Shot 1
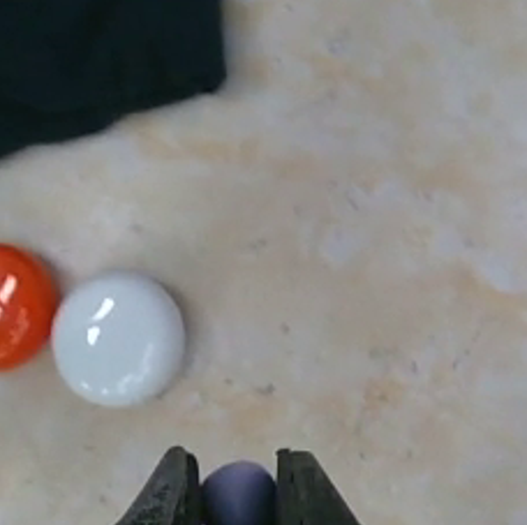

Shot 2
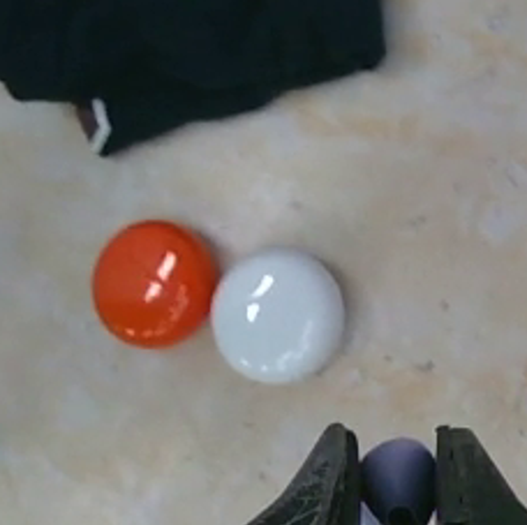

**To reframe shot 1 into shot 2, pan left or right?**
left

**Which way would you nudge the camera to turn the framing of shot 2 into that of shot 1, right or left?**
right

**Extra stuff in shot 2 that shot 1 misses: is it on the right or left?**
left

